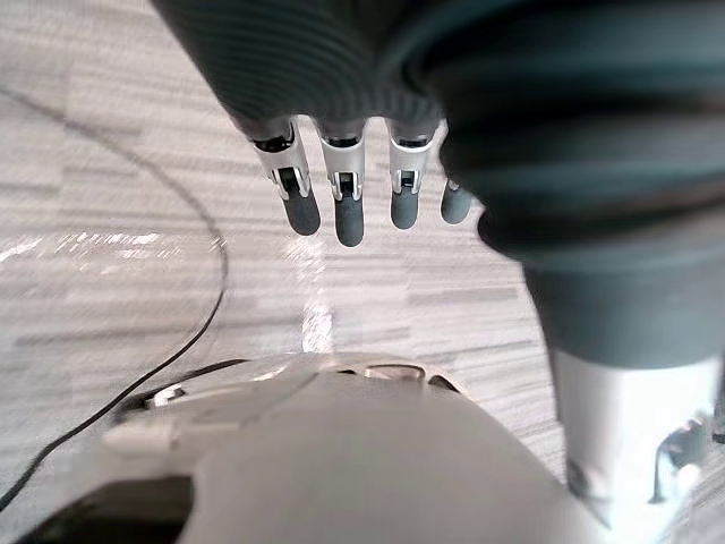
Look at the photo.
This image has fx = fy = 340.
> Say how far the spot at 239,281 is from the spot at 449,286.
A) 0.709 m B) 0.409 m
B) 0.409 m
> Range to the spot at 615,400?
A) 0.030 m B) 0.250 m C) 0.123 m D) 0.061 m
D) 0.061 m
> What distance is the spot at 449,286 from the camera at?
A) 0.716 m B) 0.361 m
A) 0.716 m
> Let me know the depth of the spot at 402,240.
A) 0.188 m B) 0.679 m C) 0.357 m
B) 0.679 m
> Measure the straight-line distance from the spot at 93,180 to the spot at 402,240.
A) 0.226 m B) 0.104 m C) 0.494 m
C) 0.494 m
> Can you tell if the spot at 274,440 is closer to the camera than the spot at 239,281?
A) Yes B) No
A) Yes
